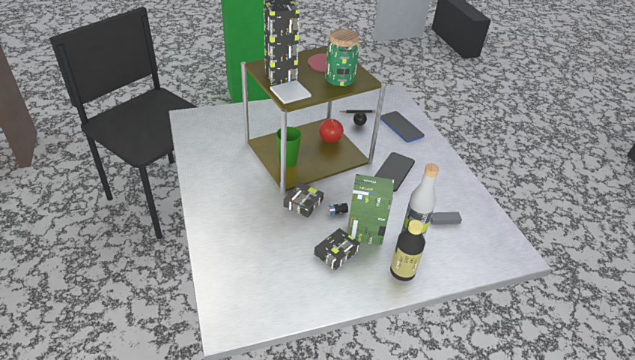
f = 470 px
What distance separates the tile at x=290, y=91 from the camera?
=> 1.16 meters.
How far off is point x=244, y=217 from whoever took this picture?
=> 1.22 meters.
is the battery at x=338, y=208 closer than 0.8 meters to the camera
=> Nope.
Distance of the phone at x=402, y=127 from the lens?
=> 1.54 meters.
